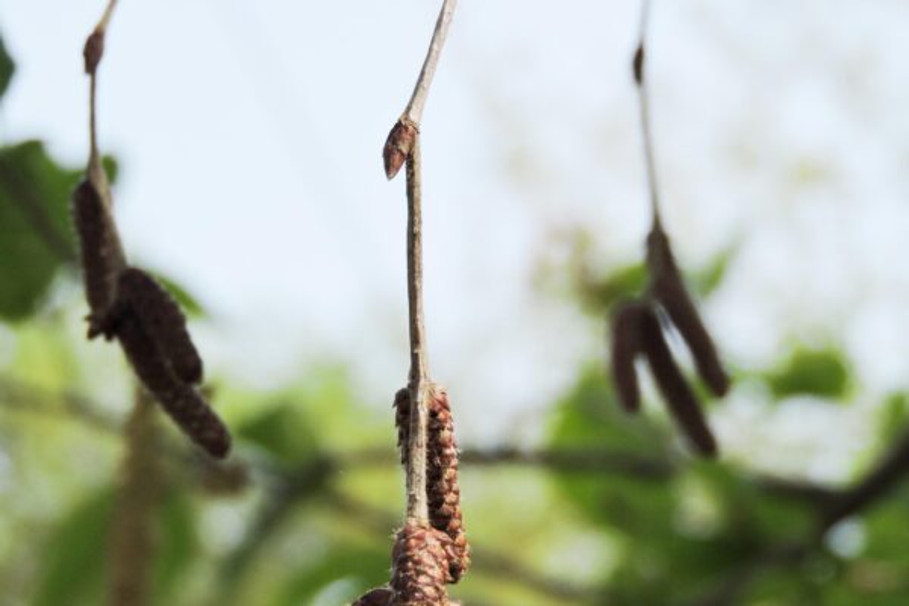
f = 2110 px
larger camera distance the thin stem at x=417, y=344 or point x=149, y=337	point x=149, y=337
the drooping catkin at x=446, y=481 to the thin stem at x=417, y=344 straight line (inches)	1
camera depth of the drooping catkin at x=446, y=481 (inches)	11
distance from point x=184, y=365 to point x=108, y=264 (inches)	1
